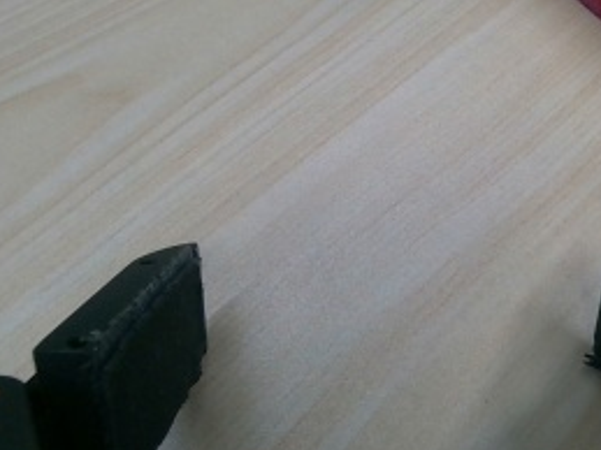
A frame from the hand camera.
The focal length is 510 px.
Depth to the surface at (45, 28), please. Give it in mm. Use a full sentence. Along the camera's viewing axis, the surface at (45, 28) is 163 millimetres out.
Now find how far the surface at (544, 144) is from the surface at (516, 84). Give it in mm. Use a full sentence. From the surface at (516, 84) to the surface at (544, 144) it is 21 millimetres.
Depth of the surface at (244, 45) from the viewer? Give it in mm. Use a full sentence. The camera sees the surface at (244, 45) at a depth of 152 millimetres.
Find the distance between the surface at (578, 3) and the camera. Give it in mm. Use a full sentence. Judging by eye, the surface at (578, 3) is 149 millimetres from the camera.
Quick one: depth of the surface at (349, 193)? Give it in mm. Use a full sentence. Looking through the camera, the surface at (349, 193) is about 123 millimetres away.
